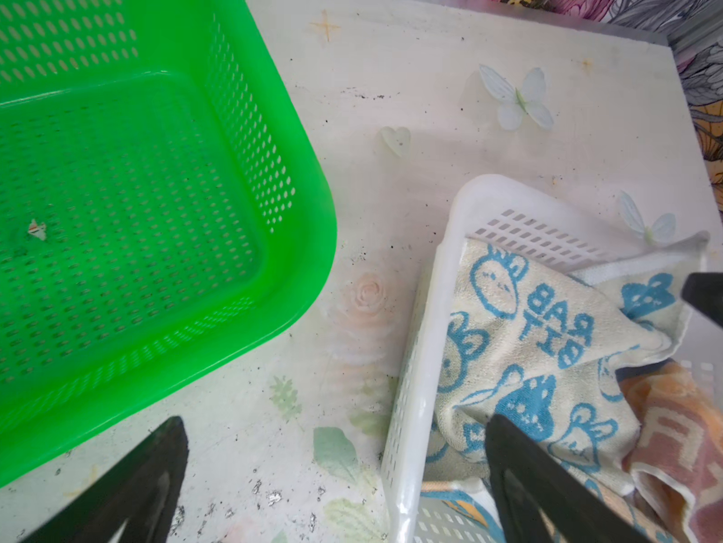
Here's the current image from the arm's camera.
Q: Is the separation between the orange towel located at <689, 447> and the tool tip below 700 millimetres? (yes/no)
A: Yes
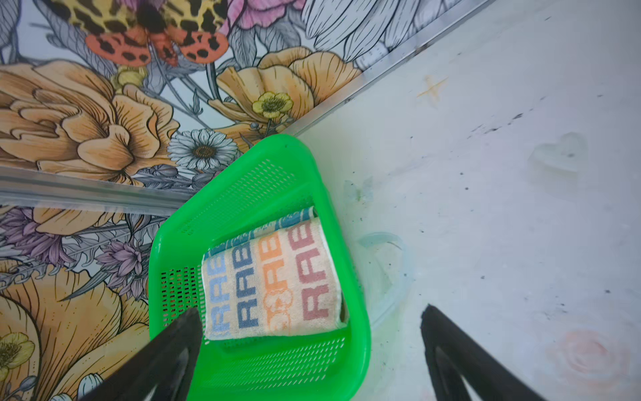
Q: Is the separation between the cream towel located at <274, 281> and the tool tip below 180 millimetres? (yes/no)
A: No
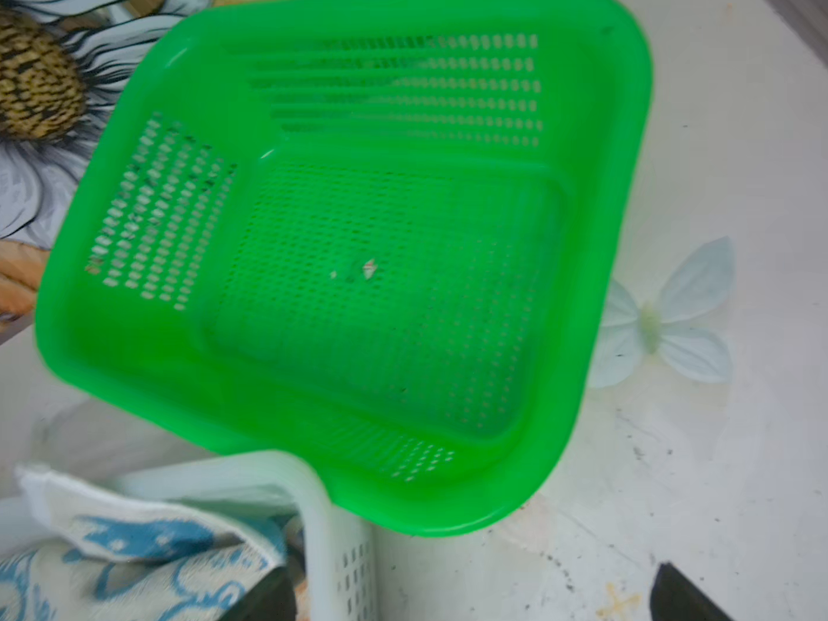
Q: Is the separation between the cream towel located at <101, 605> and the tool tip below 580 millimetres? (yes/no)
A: Yes
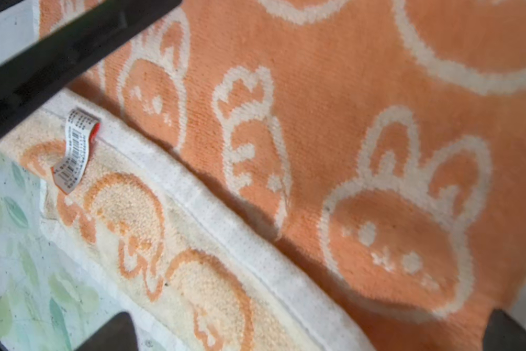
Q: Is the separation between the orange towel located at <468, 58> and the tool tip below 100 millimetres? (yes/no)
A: Yes
